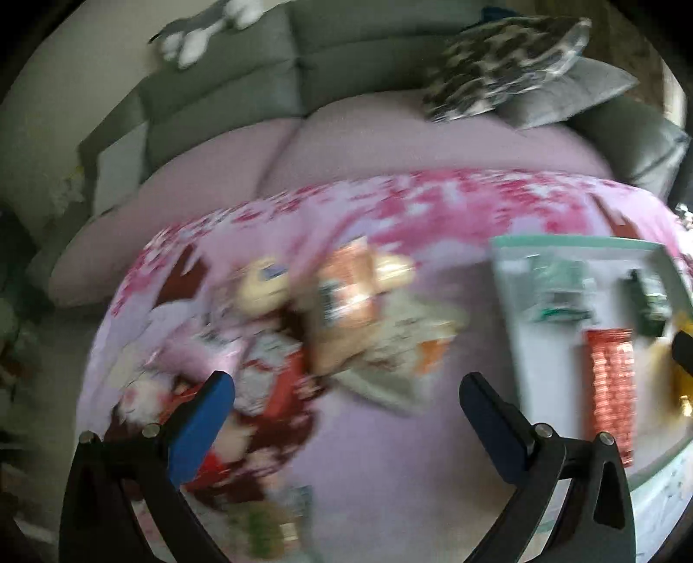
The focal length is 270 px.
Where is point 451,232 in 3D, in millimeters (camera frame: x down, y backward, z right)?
(-67, -254, 110)

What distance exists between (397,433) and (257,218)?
317 millimetres

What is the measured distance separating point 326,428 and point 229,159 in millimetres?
674

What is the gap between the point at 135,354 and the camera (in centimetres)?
24.4

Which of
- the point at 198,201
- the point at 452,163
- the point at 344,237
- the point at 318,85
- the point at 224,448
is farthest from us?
the point at 318,85

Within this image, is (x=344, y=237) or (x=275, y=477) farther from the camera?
(x=344, y=237)

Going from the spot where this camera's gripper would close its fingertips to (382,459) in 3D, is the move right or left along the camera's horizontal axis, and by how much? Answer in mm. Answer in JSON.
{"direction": "right", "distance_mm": 26}

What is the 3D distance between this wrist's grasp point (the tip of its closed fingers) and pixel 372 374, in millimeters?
56

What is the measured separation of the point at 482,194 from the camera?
0.276 meters

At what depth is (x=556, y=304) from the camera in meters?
0.158

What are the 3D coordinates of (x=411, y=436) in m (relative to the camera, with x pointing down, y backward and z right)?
(0.095, -0.162, 0.046)

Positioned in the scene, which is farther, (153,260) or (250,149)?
(250,149)

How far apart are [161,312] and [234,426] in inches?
7.10

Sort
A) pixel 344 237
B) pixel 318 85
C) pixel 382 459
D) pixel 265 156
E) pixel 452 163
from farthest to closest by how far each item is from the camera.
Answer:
1. pixel 318 85
2. pixel 265 156
3. pixel 452 163
4. pixel 344 237
5. pixel 382 459

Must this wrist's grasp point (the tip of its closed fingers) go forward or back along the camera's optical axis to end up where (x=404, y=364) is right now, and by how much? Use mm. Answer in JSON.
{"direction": "forward", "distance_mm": 45}

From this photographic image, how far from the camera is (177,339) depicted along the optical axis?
20.6 cm

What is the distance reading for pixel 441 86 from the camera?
370mm

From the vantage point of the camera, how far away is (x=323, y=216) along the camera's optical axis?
0.311 meters

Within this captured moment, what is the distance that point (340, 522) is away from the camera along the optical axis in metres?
0.136

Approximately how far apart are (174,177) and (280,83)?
1.579ft

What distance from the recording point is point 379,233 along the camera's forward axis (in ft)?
0.901

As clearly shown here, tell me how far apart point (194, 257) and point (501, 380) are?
37.8cm

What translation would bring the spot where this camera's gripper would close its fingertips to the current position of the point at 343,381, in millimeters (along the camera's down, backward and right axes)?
(30, -68, -1)

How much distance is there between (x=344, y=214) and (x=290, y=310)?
134mm

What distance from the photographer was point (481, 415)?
0.276 feet

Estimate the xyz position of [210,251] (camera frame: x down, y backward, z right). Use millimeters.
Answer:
(-63, -322, -181)

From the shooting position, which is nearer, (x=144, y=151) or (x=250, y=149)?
(x=250, y=149)
